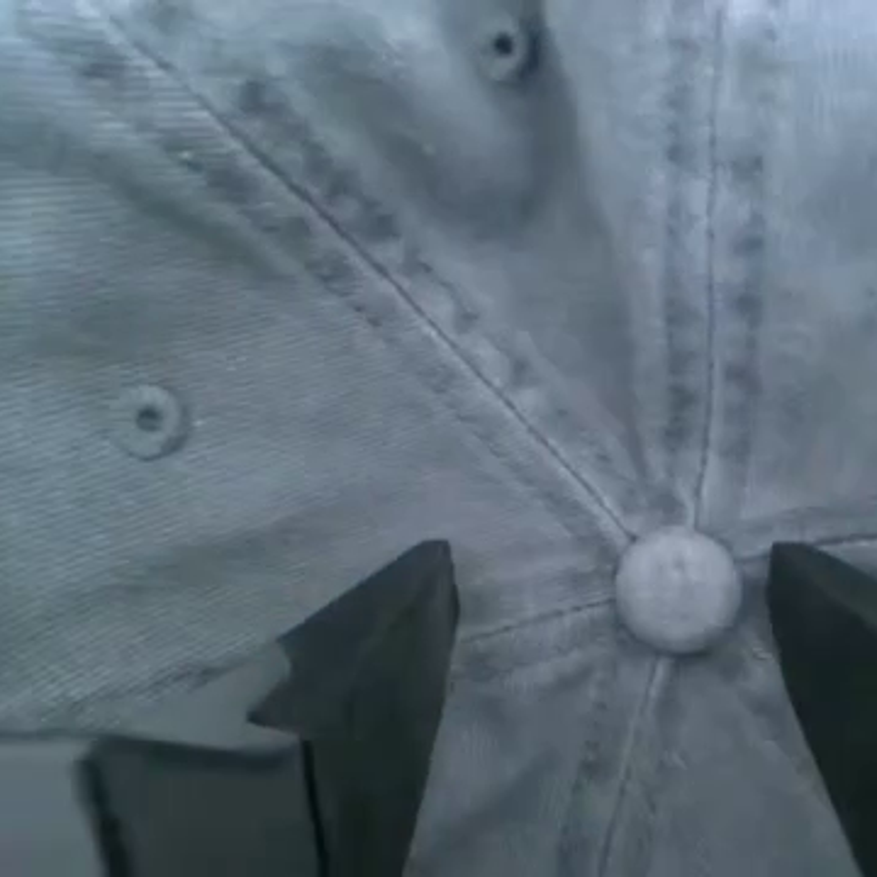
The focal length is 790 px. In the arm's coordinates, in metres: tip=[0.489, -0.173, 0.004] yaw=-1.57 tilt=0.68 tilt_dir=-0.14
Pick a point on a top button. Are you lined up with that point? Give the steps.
Top button: at (678, 593)
Where the gripper would land, going straight down: (617, 582)
Gap right in the image ≈ 0.007 m
Gap up in the image ≈ -0.002 m
Image right, in the arm's axes = (cos(yaw), sin(yaw)) = (cos(-1.57), sin(-1.57)) = (0.001, -1.000)
Image up, in the arm's axes = (-sin(yaw), cos(yaw)) = (1.000, 0.001)
Move = gap right × image right + gap up × image up = 0.007 × (0.001, -1.000) + (-0.002) × (1.000, 0.001) = (-0.002, -0.007) m
Target = tip + move = (0.489, -0.173) + (-0.002, -0.007) = (0.487, -0.180) m
Length of the move = √((-0.002)² + (-0.007)²) = 0.007 m
Lined up (within 0.02 m)? 0.007 < 0.02, so yes
